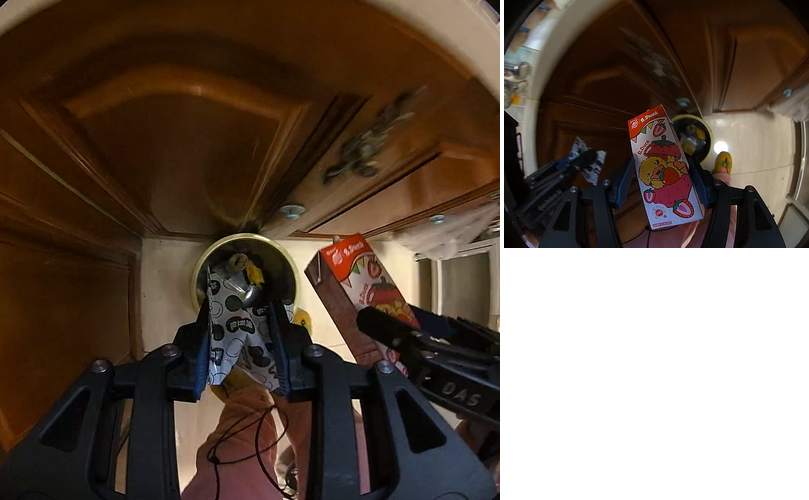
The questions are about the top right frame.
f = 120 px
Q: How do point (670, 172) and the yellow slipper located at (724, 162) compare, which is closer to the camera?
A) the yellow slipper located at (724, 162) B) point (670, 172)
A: B
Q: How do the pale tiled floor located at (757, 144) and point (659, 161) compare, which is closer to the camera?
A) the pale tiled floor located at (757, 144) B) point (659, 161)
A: B
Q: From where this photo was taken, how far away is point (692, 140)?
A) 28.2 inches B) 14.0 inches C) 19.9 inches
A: A
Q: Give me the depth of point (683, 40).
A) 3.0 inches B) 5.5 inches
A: B
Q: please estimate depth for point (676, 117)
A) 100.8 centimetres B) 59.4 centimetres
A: B
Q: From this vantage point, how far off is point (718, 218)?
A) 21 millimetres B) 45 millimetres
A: B
